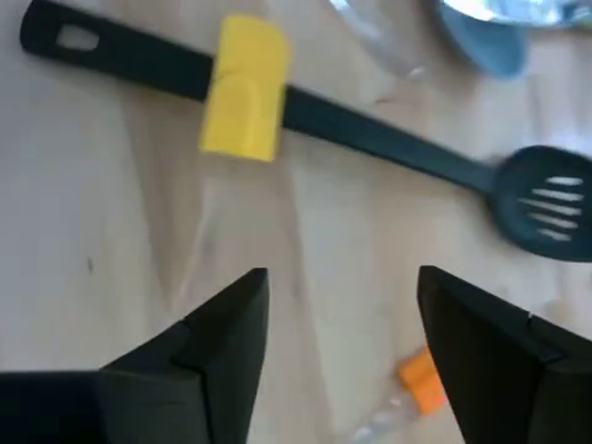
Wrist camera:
<question>What's farther from the viewpoint: the point at <586, 146> or the point at <345, 135>?</question>
<answer>The point at <586, 146></answer>
<question>What's farther from the viewpoint: the point at <9, 195> or the point at <327, 139>?</question>
<answer>The point at <327, 139></answer>
<question>How far would I have to move to get from the point at <111, 90> to the point at <9, 195> in a straight line?</question>
<answer>0.060 metres</answer>
<question>How far back from the lens is the point at <194, 88>?</question>
<answer>0.186 metres</answer>
